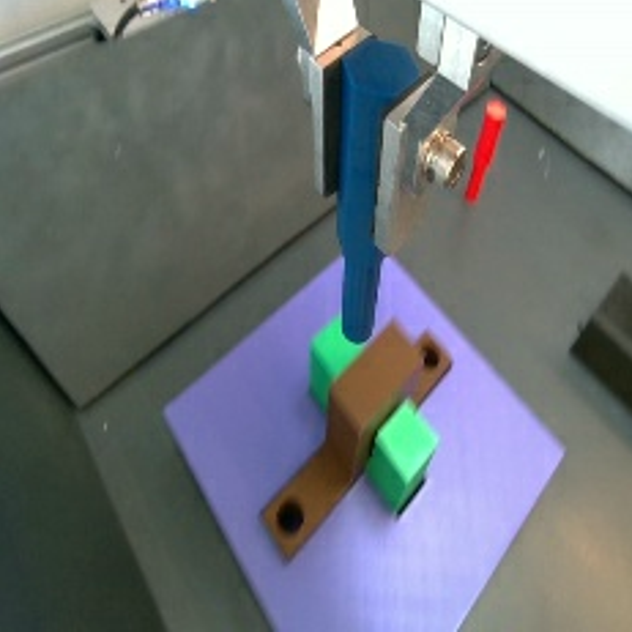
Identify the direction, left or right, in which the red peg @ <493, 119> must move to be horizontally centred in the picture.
Left
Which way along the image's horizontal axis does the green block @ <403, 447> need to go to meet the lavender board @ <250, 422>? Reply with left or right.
Left
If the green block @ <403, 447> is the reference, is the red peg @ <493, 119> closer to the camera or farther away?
Farther
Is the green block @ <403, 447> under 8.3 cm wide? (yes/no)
Yes
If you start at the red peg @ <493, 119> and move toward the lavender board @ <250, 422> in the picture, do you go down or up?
Down
